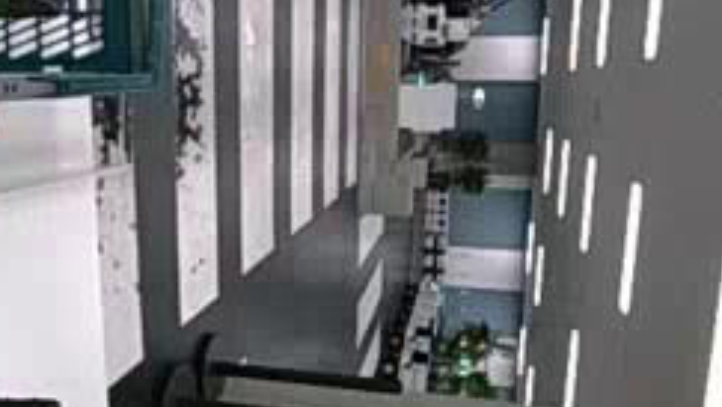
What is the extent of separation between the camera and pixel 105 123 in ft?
6.54

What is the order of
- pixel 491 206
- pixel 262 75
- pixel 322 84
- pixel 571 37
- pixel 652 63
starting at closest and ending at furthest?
pixel 262 75 < pixel 322 84 < pixel 652 63 < pixel 571 37 < pixel 491 206

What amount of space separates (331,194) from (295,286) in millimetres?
1174

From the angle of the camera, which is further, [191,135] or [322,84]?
[322,84]

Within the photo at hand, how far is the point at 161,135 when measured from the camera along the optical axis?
2380mm

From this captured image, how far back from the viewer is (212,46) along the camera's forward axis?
2789 mm

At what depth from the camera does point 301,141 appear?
4352mm

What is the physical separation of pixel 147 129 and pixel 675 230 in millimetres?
4296

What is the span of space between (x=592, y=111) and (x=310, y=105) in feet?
17.80

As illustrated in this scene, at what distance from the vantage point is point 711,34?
4.66m

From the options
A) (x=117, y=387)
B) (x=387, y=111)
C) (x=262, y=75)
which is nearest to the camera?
(x=117, y=387)

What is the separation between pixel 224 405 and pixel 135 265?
0.70m

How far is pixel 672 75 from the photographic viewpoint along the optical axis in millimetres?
5439

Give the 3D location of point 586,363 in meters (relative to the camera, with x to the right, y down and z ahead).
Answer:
(2.683, 1.928, 7.950)

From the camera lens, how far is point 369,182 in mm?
6916

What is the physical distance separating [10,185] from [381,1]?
6961mm

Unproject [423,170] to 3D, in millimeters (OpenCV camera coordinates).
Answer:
(800, -433, 8640)

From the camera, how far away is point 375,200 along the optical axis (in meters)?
6.88

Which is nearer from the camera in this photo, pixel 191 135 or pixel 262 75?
pixel 191 135

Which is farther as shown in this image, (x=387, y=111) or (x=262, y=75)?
(x=387, y=111)

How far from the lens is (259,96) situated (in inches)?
136.41

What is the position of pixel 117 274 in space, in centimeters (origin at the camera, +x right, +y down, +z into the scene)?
(-82.5, 24.1, 211.3)

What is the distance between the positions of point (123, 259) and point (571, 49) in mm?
9900
